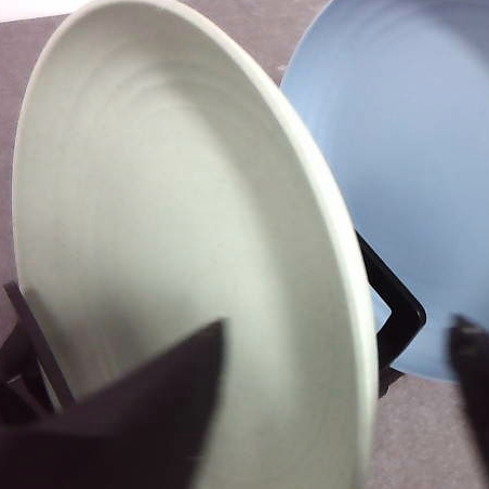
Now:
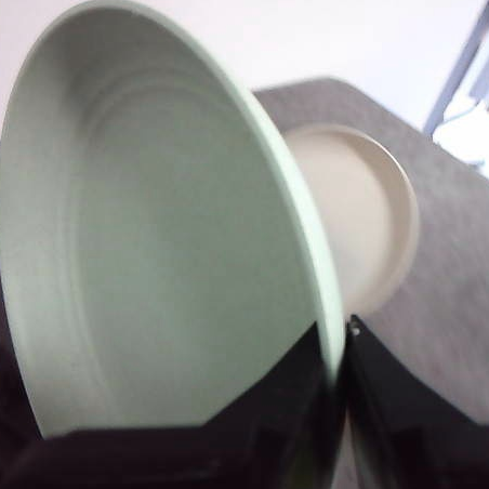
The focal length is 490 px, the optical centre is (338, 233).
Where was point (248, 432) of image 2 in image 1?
on the gripper
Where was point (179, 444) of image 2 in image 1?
on the gripper
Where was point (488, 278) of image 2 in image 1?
out of view
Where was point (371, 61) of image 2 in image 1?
out of view
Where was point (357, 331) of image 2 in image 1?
on the gripper
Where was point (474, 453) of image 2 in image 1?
on the gripper
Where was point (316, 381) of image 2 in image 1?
on the gripper
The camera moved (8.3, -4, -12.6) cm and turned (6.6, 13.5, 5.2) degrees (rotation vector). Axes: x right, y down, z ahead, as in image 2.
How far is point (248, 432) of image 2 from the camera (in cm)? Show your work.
Match in image 1: it moves with the camera, so can't triangulate
Depth by eye ≈ 5.7 cm
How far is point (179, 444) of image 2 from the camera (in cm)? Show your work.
Match in image 1: it moves with the camera, so can't triangulate
Depth by eye ≈ 5.5 cm
